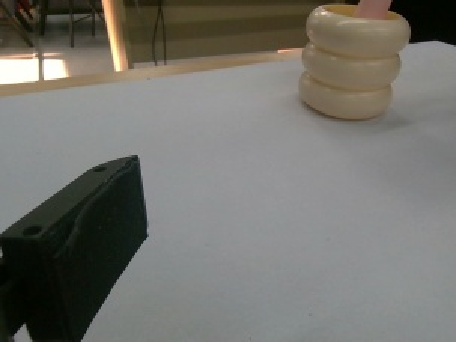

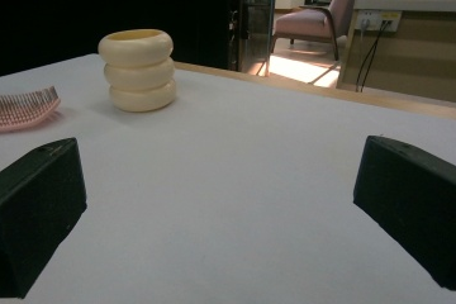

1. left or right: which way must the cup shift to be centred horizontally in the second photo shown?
right
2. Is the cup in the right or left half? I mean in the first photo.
right
